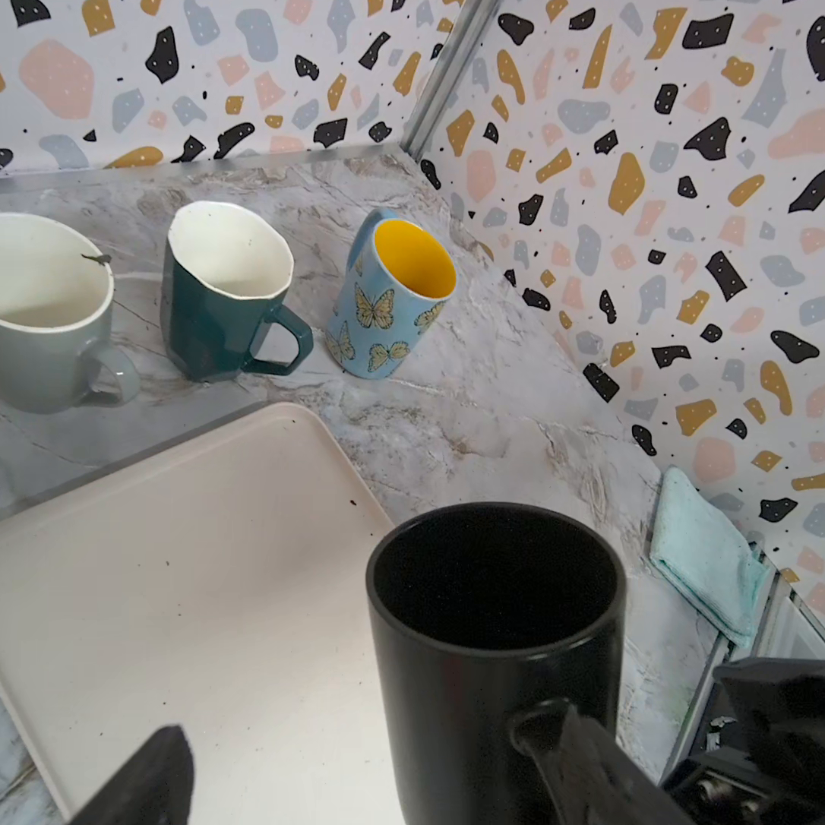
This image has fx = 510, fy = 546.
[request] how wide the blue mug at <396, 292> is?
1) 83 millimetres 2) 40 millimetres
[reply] 1)
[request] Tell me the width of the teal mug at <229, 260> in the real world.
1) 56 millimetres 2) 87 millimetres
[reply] 2)
